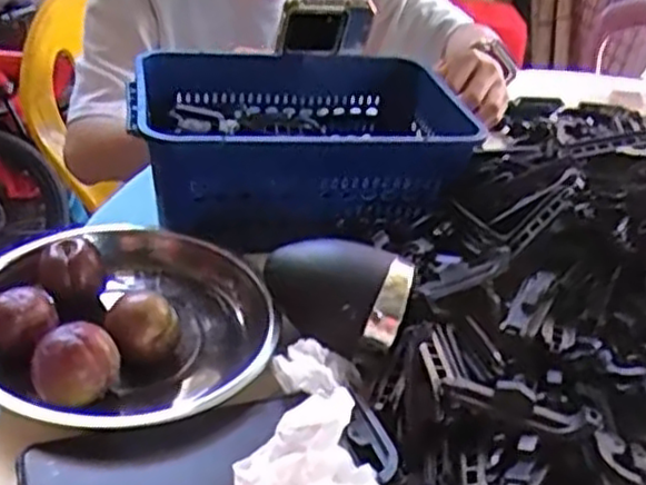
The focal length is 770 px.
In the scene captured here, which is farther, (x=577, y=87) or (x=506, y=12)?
(x=506, y=12)

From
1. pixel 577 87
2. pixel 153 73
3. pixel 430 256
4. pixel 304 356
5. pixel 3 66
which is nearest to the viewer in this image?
pixel 304 356

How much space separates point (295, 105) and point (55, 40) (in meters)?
0.787

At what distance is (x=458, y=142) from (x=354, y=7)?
0.184m

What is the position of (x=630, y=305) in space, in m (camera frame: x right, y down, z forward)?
(0.179, 0.037, 0.456)

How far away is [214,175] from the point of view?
0.525m

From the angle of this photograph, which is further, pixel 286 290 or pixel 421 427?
pixel 286 290

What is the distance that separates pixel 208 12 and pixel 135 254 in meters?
0.638

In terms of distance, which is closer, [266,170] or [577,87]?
[266,170]

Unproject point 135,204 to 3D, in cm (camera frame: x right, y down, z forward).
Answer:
(-16.0, -3.3, 65.6)

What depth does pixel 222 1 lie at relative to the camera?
1.066 m

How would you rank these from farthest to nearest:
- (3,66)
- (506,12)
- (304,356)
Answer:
(506,12), (3,66), (304,356)

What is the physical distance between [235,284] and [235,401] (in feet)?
0.278

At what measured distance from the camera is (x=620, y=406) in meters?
0.407

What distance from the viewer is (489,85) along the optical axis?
2.642 feet

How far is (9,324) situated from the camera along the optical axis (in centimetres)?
43.0

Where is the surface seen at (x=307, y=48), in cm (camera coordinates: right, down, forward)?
(-1.4, -17.0, 67.7)

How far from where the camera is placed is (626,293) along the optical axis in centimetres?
46.2

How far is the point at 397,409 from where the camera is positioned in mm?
425

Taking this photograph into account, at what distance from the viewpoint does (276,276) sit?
0.479 metres

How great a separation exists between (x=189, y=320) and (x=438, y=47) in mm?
702

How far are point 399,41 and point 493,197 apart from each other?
628 mm

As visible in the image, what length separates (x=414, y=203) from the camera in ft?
1.897
